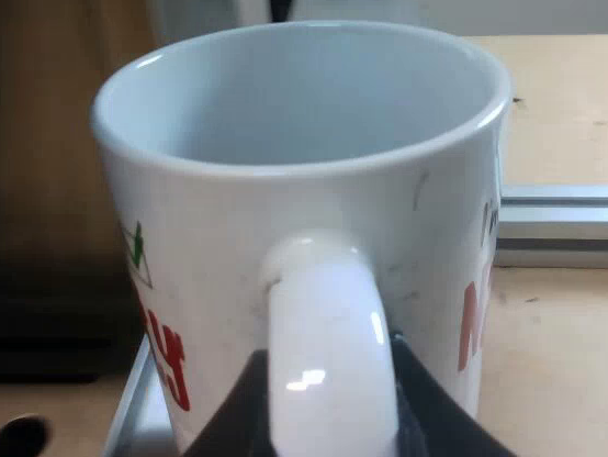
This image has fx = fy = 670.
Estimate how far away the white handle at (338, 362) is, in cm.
9.4
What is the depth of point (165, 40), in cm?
19.7
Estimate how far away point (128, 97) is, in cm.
14.6
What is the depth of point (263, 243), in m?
0.110
